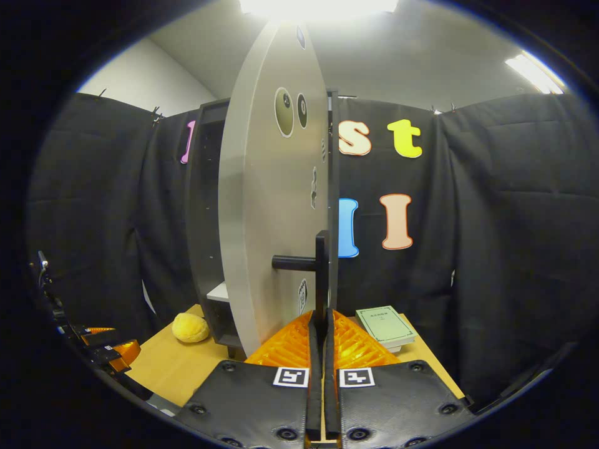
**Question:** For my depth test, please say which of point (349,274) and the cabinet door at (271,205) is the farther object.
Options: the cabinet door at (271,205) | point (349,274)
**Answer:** point (349,274)

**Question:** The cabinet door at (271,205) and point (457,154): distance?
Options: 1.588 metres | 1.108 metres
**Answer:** 1.108 metres

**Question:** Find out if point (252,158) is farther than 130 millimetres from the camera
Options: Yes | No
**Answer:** No

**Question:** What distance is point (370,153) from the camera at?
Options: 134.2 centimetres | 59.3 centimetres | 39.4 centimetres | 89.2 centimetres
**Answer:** 89.2 centimetres

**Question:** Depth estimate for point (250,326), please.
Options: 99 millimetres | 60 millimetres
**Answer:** 99 millimetres

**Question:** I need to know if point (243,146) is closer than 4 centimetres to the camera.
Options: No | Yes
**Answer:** No

